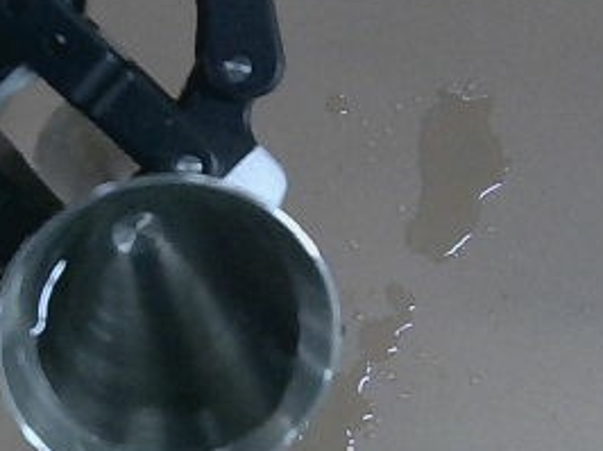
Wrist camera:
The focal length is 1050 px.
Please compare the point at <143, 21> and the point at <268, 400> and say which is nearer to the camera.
Looking at the point at <143, 21> and the point at <268, 400>, what sits nearer the lens is the point at <268, 400>.
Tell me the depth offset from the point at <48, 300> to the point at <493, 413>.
Relative to the camera, the point at <493, 413> is deeper than the point at <48, 300> by 23.0 centimetres.
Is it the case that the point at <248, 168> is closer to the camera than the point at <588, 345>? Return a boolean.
true
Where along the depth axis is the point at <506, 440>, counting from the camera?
The point at <506, 440> has a depth from the camera of 38.5 centimetres.
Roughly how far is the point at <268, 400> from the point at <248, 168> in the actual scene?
As the crow flies, the point at <268, 400> to the point at <248, 168> is 5.5 centimetres.
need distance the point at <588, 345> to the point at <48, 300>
The straight-line distance between the point at <588, 345> and the point at <48, 300> is 27.7 centimetres.
